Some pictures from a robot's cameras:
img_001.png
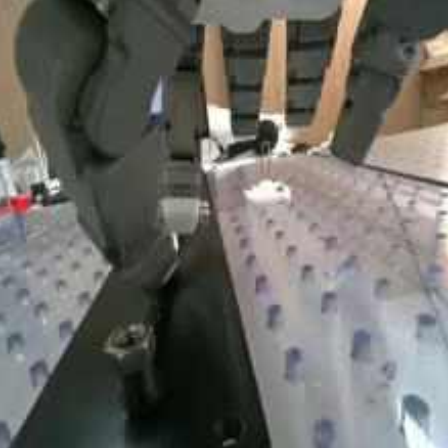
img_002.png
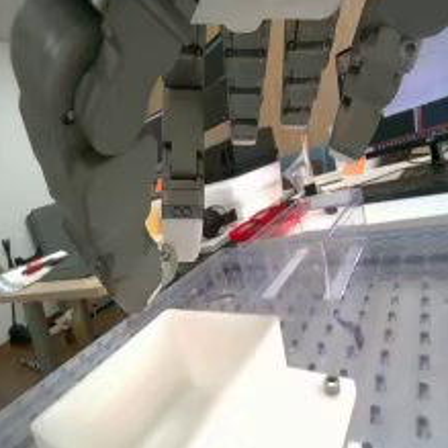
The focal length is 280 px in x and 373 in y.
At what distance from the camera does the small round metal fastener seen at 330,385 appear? 18.0 cm
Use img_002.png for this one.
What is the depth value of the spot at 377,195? 84.2 cm
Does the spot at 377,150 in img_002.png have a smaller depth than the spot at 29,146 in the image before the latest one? Yep
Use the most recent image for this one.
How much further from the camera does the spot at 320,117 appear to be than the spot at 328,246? 233.4 cm
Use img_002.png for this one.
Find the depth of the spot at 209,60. 151.1 cm
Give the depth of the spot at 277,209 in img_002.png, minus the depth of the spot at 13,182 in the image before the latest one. -24.3 cm
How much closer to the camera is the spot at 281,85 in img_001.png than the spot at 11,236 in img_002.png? 104.1 cm
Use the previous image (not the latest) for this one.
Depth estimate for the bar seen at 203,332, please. 10.4 cm
